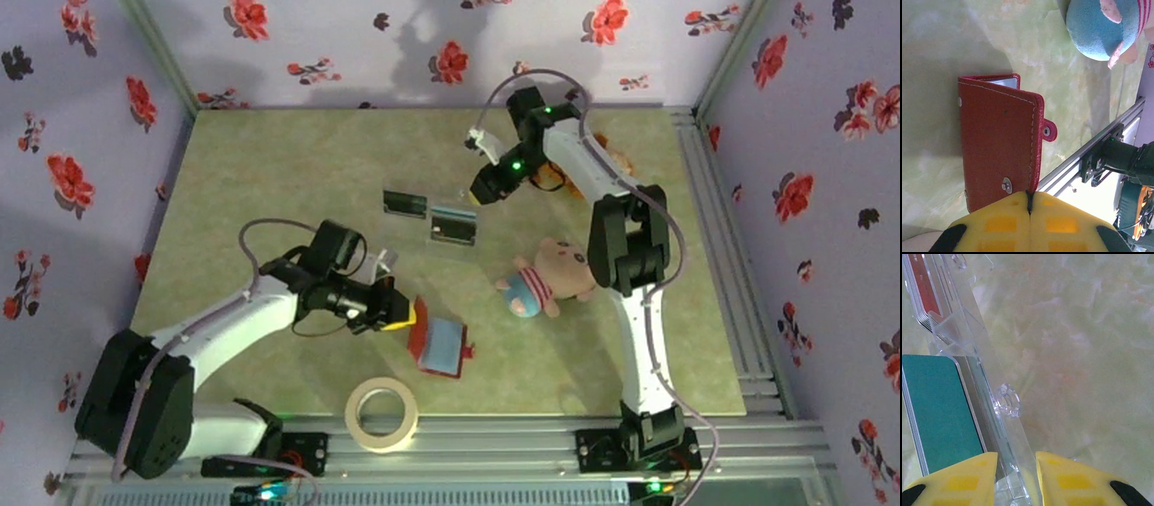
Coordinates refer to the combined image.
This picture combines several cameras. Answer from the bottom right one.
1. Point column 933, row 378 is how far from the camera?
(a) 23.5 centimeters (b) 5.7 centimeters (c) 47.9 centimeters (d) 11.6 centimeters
d
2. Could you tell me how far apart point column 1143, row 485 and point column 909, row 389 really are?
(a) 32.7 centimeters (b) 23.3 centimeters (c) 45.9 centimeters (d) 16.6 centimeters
d
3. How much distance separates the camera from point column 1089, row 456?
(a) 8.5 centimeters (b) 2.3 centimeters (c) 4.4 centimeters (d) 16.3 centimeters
d
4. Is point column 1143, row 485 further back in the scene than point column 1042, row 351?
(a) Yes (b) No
b
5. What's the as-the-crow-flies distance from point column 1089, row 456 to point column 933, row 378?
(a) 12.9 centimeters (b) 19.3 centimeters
a
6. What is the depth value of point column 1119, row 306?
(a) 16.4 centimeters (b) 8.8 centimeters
a
